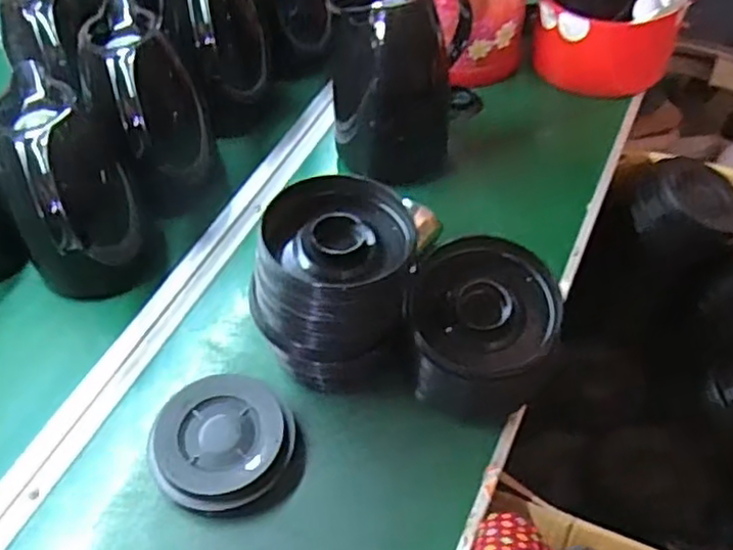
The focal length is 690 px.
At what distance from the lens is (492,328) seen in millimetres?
579

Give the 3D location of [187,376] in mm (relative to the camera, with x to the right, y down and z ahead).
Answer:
(-167, 95, 640)

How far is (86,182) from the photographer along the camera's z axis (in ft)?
2.157

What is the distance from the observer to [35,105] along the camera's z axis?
0.623 metres

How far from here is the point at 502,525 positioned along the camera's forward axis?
1.720 ft

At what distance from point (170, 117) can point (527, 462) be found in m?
0.609

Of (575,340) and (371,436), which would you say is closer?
(371,436)

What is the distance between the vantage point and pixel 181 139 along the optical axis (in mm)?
743

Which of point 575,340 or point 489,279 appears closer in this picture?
point 489,279

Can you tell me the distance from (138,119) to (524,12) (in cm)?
54.1

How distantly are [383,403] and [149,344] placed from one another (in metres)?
0.235

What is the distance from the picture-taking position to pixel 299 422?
0.602 metres

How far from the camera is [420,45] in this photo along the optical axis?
710 mm

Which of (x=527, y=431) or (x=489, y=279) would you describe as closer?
(x=489, y=279)

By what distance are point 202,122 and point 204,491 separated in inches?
16.10

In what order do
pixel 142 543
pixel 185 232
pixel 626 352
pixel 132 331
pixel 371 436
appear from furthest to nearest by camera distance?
pixel 626 352 > pixel 185 232 > pixel 132 331 > pixel 371 436 > pixel 142 543

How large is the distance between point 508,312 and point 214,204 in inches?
15.21

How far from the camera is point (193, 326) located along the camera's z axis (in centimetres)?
67.9

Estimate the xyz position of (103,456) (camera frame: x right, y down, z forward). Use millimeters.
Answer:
(-231, 160, 598)

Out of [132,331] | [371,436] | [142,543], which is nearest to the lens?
[142,543]

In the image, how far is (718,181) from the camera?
82.6 centimetres

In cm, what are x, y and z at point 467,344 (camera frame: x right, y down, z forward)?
(8.4, 5.8, 58.1)

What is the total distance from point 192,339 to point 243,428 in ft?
0.416
